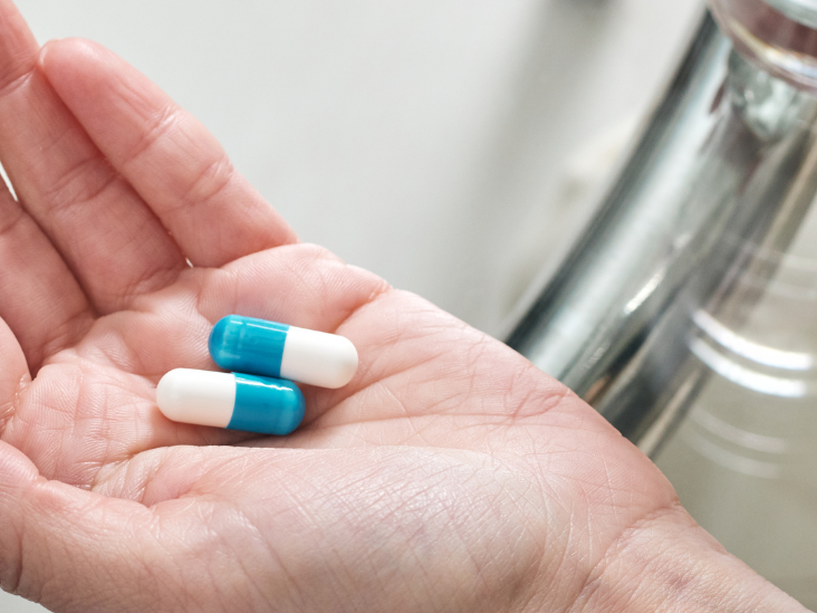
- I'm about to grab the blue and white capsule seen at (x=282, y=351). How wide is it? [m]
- Approximately 0.008 metres
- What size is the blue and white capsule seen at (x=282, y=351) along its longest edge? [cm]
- Approximately 2.4 centimetres
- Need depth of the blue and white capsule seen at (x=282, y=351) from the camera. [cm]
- Approximately 34.1 centimetres
